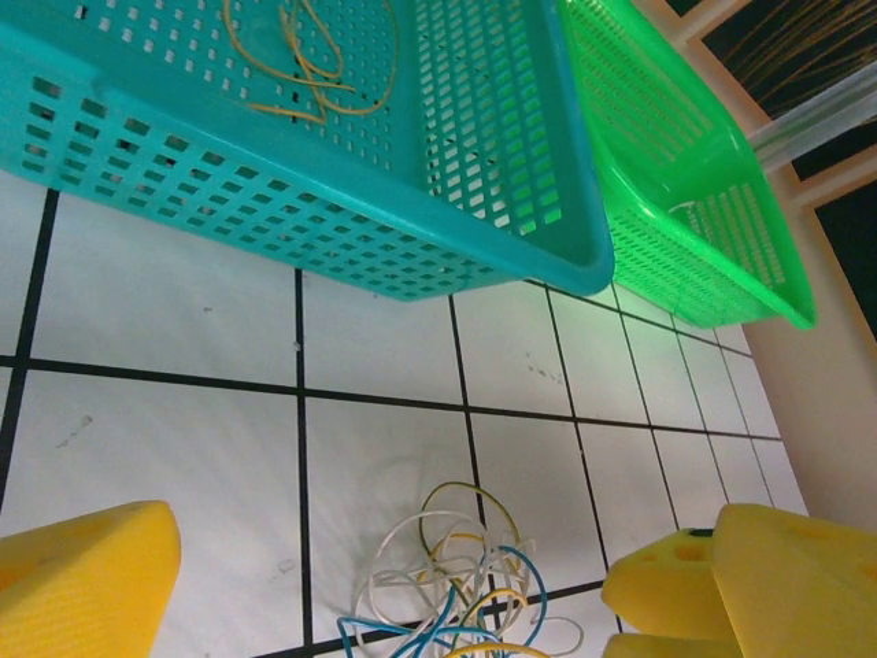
Q: distance gripper fingertips→the teal basket at 458,188?
A: Around 242 mm to the teal basket at 458,188.
Q: What is the separation between the fingertips and the green basket at 705,247?
A: Close to 336 mm.
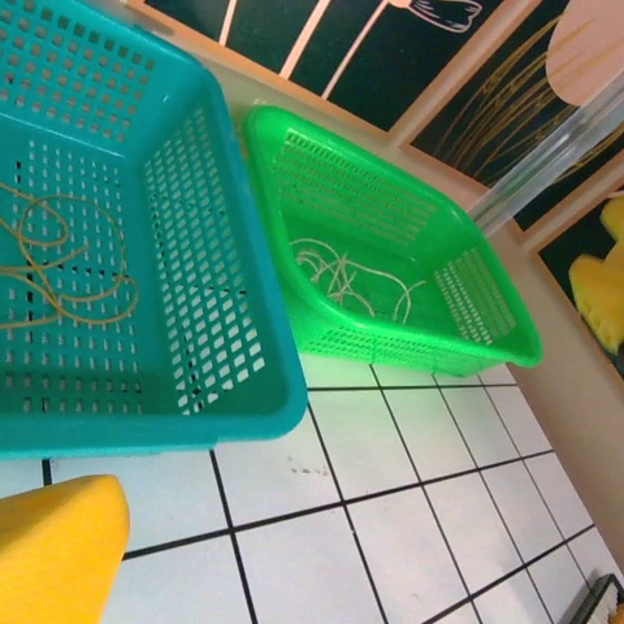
Q: distance gripper fingertips→the teal basket at 81,107?
A: Around 446 mm to the teal basket at 81,107.
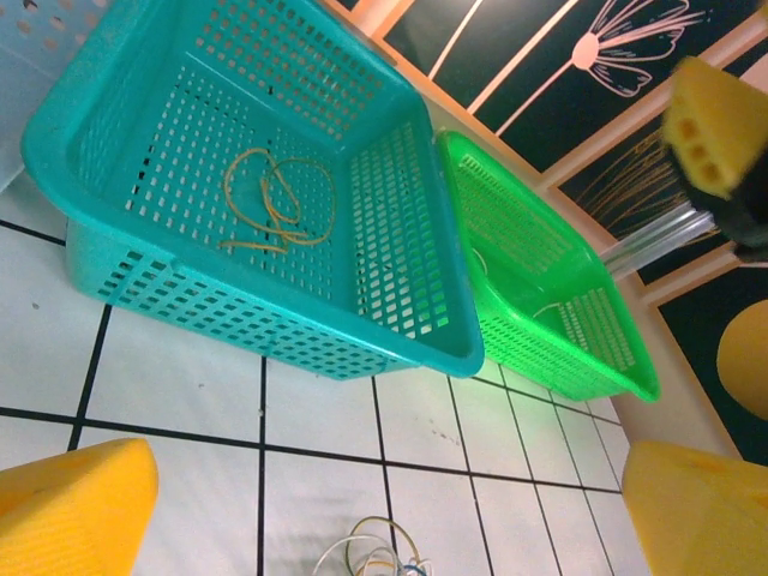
Q: distance gripper fingertips→the teal basket at 180,84?
A: Around 411 mm to the teal basket at 180,84.
